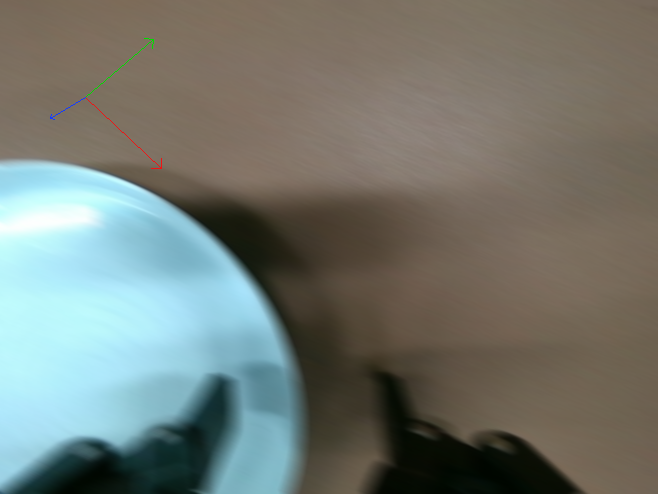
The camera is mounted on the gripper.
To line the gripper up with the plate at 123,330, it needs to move 7.3 cm left.
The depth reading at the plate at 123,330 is 16.0 cm.
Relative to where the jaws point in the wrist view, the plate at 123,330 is 2.7 cm up.
